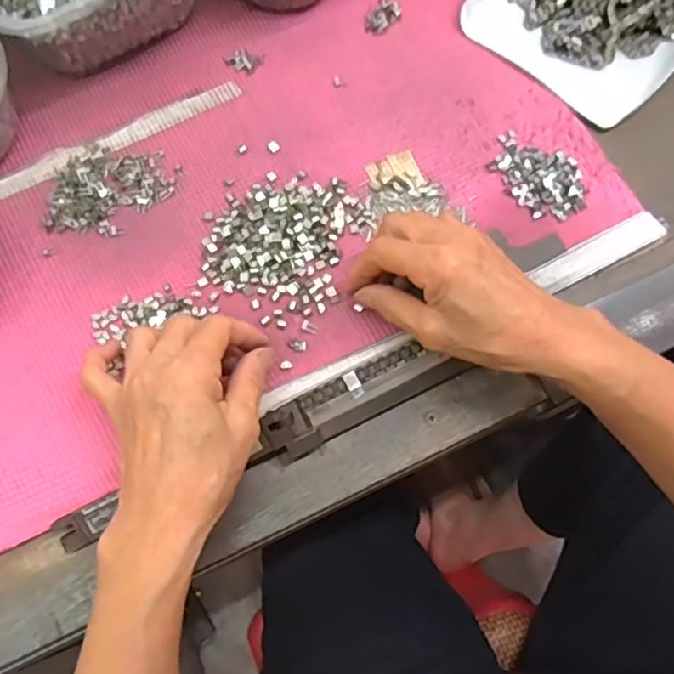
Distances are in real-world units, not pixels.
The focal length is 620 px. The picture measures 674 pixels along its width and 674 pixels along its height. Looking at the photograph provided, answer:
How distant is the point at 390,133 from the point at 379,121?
12 mm

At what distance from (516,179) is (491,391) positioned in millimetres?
149

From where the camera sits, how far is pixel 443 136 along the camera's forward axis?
44.9 centimetres

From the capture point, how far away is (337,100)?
45.5cm

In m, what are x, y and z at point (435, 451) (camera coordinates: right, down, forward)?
(0.062, 0.073, 0.391)

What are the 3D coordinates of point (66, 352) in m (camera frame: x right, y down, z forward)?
(-0.172, 0.010, 0.387)

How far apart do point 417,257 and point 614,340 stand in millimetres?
117

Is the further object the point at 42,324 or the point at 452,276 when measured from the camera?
the point at 42,324

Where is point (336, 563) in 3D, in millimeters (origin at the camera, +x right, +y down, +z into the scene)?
(-1, 216, 578)

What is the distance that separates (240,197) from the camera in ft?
1.392

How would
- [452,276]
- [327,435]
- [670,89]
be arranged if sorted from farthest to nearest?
1. [670,89]
2. [327,435]
3. [452,276]

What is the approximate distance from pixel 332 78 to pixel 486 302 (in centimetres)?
22.9

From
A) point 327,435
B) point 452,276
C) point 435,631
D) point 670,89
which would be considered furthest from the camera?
point 435,631

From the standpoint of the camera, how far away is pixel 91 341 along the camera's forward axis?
38.9 cm

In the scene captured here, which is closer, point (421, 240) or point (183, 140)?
point (421, 240)

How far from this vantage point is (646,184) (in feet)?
1.492

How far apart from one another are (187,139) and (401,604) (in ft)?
1.434

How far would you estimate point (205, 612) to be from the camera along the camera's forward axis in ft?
3.198

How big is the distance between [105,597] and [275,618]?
302 millimetres

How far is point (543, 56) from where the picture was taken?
1.561 feet

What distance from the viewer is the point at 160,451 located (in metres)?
0.299

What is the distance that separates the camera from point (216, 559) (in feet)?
1.177

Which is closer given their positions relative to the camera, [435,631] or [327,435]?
[327,435]
